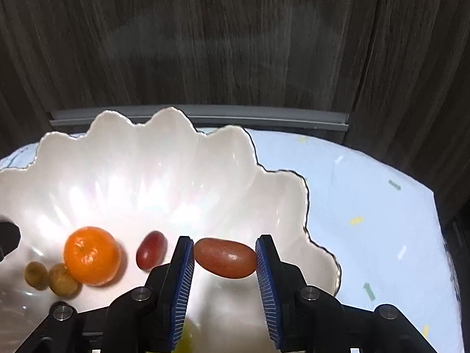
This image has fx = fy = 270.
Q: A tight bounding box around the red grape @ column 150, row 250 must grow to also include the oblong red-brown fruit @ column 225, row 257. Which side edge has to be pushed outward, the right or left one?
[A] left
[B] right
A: B
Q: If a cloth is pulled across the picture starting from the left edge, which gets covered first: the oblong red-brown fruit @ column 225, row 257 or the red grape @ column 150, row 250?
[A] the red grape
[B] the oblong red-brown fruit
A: A
